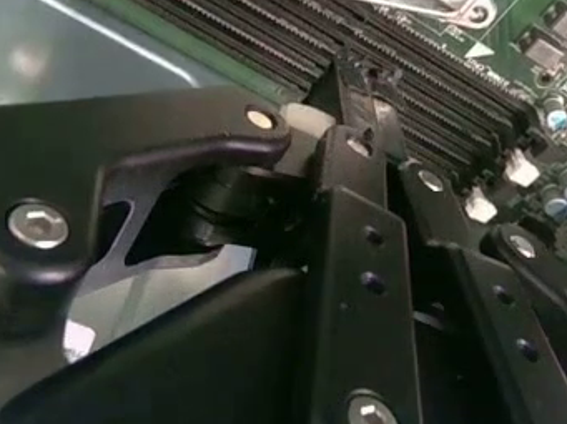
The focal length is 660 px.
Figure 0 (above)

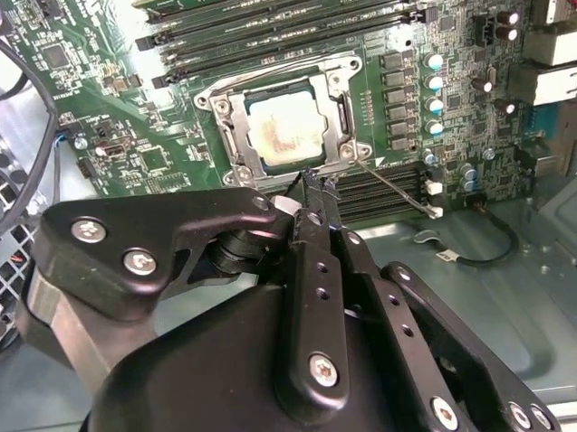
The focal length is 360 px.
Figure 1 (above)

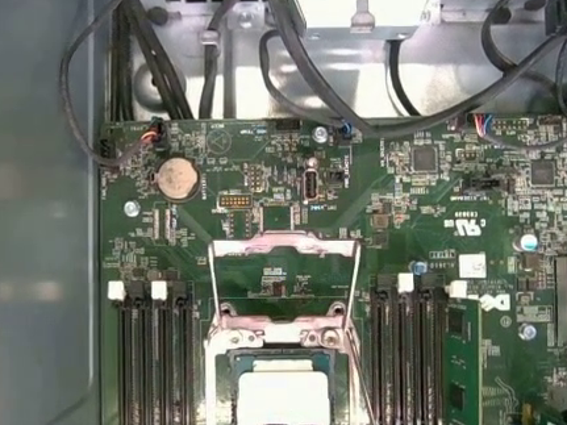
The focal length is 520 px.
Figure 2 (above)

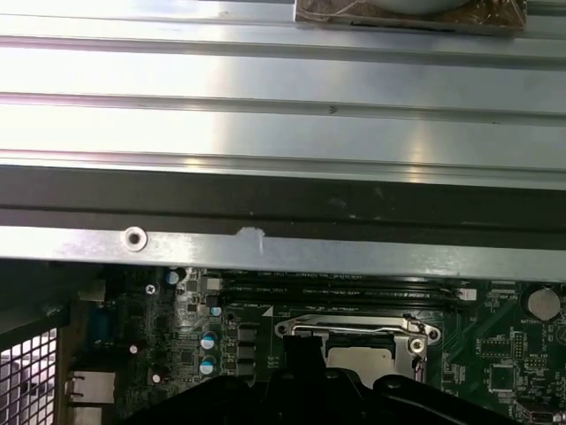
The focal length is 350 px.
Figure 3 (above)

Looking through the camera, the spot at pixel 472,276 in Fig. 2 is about 25.8 centimetres away.
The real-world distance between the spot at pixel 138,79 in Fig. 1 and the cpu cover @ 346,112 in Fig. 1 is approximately 12.7 centimetres.
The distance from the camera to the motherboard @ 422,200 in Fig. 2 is 26.2 centimetres.
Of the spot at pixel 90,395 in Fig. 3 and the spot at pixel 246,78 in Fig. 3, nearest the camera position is the spot at pixel 90,395 in Fig. 3.
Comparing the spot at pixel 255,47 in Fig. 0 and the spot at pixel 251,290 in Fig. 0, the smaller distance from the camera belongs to the spot at pixel 251,290 in Fig. 0.
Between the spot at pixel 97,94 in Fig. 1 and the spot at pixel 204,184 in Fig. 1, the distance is 8.6 centimetres.
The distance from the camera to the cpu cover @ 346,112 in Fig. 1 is 22.2 centimetres.
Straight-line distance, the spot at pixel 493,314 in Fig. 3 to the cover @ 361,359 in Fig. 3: 8.9 centimetres.
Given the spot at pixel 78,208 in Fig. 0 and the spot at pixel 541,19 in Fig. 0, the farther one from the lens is the spot at pixel 541,19 in Fig. 0.
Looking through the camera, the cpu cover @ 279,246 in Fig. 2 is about 25.7 centimetres away.
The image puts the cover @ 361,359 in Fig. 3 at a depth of 20.8 centimetres.
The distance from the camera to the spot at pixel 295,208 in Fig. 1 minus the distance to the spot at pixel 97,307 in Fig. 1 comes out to 6.7 centimetres.
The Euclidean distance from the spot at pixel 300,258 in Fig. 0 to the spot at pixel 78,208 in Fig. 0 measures 3.2 centimetres.
